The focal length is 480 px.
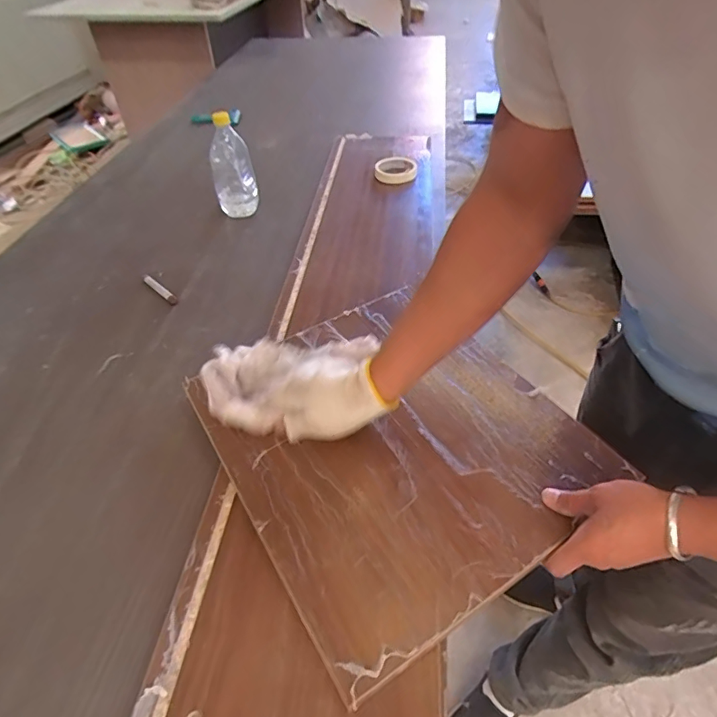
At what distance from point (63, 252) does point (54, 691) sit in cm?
72.3

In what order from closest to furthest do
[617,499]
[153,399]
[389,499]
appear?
[617,499], [389,499], [153,399]

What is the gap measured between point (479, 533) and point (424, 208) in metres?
0.679

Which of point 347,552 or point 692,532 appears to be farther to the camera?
point 347,552

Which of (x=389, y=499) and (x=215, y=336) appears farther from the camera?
(x=215, y=336)

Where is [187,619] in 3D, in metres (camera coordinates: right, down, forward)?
(-0.158, 0.241, 0.443)

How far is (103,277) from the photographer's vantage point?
835 mm

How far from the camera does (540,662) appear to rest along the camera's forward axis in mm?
808

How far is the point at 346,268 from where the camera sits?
82.2 cm

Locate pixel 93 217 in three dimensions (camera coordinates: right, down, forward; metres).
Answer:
(-0.548, -0.292, 0.990)

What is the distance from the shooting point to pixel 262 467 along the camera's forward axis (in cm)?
52.9

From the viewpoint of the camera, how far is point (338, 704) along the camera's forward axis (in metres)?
0.393

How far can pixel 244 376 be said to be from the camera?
0.597 m

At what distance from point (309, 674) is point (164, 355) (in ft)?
1.566

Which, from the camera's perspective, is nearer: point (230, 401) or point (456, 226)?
point (456, 226)

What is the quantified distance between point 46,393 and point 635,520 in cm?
70.8

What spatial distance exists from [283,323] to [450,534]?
1.309ft

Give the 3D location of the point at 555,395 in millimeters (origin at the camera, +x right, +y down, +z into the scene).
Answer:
(610, 114, 1483)

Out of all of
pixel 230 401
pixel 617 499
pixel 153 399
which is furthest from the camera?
pixel 153 399

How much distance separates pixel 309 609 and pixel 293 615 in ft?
0.092

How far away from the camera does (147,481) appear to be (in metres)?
0.558

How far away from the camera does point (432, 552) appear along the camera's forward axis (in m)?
0.459

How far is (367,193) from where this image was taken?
40.18 inches
